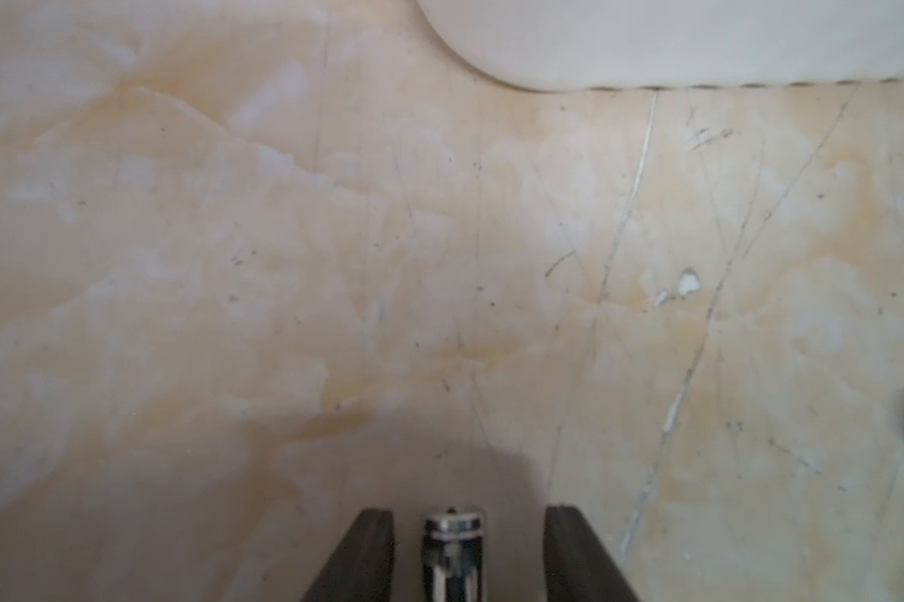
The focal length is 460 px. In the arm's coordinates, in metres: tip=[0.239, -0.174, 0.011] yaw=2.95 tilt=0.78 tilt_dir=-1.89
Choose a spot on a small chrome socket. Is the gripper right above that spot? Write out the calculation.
Small chrome socket: at (456, 575)
Going straight down, the gripper lands at: (467, 532)
Offset right in the picture ~ -0.003 m
Offset up in the picture ~ -0.008 m
Picture right, in the arm's axes = (cos(yaw), sin(yaw)) = (cos(2.95), sin(2.95)) = (-0.982, 0.190)
Picture up, in the arm's axes = (-sin(yaw), cos(yaw)) = (-0.190, -0.982)
Move = offset right * picture right + offset up * picture up = -0.003 * (-0.982, 0.190) + (-0.008) * (-0.190, -0.982) = (0.004, 0.007) m
New position = tip + move = (0.239, -0.174) + (0.004, 0.007) = (0.243, -0.167) m
Length of the move = sqrt(0.004**2 + 0.007**2) = 0.008 m
Lined up (within 0.02 m)? 0.008 < 0.02, so yes
